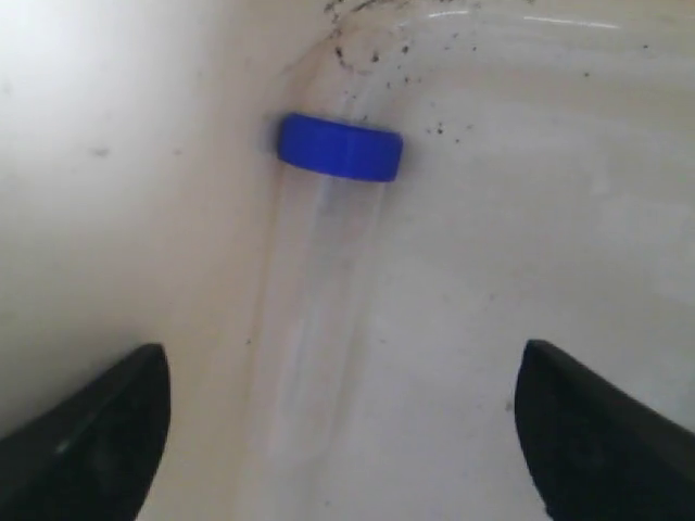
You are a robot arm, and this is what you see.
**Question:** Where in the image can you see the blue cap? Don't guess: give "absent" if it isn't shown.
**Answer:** <339, 148>

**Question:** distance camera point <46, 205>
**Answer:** 8.9 cm.

